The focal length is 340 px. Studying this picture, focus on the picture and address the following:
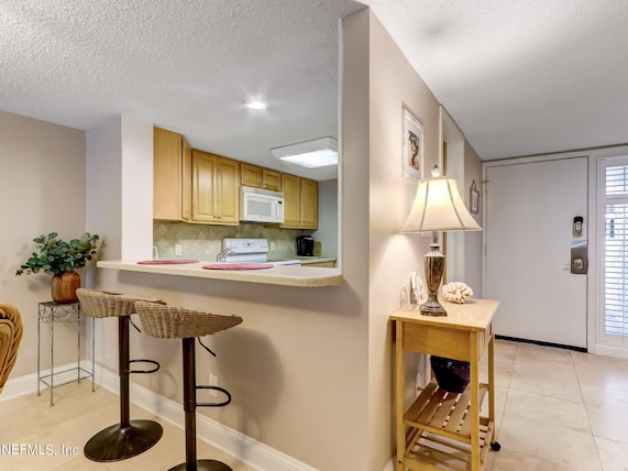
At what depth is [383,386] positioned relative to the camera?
1.59 metres

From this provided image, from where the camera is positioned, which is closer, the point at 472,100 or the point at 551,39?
the point at 551,39

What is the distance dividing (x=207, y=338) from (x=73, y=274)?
1355mm

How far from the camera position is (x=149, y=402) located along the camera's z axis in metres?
2.36

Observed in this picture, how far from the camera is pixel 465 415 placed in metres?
1.70

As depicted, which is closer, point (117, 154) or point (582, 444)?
point (582, 444)

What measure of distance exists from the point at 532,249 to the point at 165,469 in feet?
13.4

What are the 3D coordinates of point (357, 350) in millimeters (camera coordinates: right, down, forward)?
(191, 502, 1478)

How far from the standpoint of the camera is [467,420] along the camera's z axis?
1.65 m

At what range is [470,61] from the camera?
185 cm

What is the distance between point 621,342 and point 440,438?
2857 mm

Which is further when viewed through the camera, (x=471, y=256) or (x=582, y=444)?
(x=471, y=256)

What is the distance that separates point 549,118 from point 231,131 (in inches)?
102

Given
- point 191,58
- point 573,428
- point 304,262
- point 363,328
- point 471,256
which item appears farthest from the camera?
point 304,262

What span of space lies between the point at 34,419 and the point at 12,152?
1.92 meters

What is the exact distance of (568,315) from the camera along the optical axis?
3755 mm

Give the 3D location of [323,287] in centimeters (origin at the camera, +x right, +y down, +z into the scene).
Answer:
(5, 24, 157)

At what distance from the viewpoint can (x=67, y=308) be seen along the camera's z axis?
274 centimetres

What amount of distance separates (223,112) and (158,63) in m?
0.70

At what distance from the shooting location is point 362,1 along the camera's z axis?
139cm

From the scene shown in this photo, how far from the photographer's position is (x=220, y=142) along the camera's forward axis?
3.20m

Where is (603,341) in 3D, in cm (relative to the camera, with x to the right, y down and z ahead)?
(302, 111, 357)

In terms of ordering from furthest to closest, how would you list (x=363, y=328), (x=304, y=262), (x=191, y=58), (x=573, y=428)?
(x=304, y=262)
(x=573, y=428)
(x=191, y=58)
(x=363, y=328)
